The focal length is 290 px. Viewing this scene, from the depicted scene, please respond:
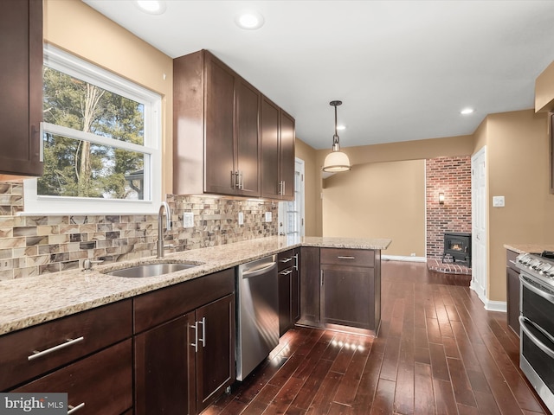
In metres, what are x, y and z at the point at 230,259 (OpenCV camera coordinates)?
(-0.31, 0.35, 1.94)

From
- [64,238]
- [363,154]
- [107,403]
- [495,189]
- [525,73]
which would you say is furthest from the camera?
[363,154]

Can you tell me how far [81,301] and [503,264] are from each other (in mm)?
4460

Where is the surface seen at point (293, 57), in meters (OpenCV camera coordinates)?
(0.14, -1.21, 2.35)

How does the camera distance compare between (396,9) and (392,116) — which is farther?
(392,116)

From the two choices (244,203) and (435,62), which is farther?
(244,203)

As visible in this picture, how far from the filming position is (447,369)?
2236 millimetres

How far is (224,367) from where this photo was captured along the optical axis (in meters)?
1.79

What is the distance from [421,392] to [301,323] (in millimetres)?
1330

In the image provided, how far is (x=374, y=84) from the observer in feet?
9.36

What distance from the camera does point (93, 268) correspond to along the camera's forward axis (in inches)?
65.9

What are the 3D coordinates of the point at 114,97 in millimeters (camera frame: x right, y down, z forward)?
(-1127, -767, 2027)

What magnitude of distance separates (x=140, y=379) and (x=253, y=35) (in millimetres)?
2162

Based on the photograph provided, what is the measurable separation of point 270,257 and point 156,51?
1.81 m

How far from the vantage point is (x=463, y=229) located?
6895mm

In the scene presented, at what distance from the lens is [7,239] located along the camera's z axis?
1375 mm

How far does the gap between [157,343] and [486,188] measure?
4.18 meters

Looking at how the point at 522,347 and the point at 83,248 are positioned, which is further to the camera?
the point at 522,347

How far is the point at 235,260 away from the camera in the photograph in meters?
1.91

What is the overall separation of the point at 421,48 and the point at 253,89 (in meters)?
1.46

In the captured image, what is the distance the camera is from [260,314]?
2.14 m

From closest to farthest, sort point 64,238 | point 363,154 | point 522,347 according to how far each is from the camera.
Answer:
point 64,238 < point 522,347 < point 363,154

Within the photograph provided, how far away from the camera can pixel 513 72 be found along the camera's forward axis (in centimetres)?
262
